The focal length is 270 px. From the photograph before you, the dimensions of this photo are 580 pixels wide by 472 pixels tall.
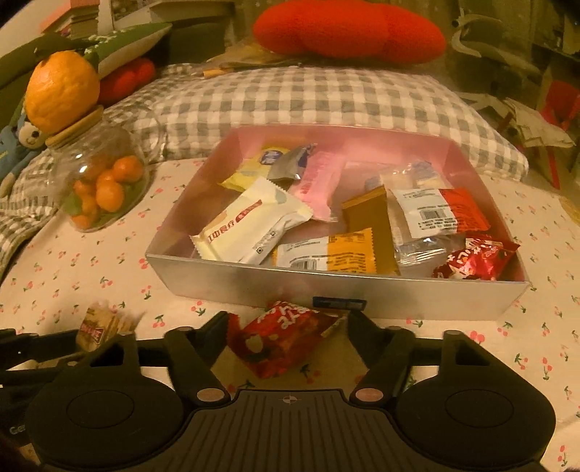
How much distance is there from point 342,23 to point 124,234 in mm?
405

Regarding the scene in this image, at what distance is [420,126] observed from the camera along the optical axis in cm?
27.5

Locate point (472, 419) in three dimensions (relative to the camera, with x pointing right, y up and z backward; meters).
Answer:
(0.040, -0.037, -0.040)

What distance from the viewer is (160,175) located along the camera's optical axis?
0.318 meters

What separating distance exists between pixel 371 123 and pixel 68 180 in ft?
1.191

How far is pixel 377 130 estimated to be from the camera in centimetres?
26.3

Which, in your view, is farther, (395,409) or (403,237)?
(403,237)

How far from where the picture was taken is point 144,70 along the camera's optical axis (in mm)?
514

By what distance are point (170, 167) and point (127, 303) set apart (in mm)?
203

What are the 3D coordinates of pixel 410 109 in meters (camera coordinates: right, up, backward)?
(0.147, 0.174, -0.277)

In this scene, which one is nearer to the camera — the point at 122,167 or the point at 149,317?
the point at 149,317

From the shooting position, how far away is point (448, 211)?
0.177m

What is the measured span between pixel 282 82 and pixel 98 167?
26.3 centimetres

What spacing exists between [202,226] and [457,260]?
204 mm

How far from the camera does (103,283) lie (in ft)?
0.690

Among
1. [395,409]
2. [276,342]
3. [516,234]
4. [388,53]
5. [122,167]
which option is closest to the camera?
[395,409]

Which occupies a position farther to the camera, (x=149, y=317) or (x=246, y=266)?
(x=149, y=317)

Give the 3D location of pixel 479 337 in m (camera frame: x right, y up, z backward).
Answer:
(0.130, -0.059, -0.147)

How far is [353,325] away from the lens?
0.114 meters

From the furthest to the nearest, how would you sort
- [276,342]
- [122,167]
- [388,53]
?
[388,53], [122,167], [276,342]

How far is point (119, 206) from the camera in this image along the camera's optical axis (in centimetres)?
26.6

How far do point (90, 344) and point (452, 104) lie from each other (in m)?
0.464

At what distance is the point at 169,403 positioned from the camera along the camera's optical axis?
0.164ft
